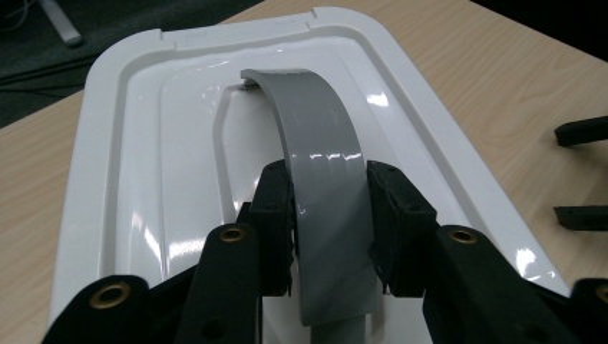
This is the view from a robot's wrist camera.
Input: How much distance separates the camera from the spot at (542,237)?
Output: Roughly 26.1 centimetres.
Input: Work out whether the spot at (360,261) or the spot at (461,35) is the more distant one.
Output: The spot at (461,35).
Input: depth from camera for the spot at (539,46)
Output: Roughly 39.9 centimetres.
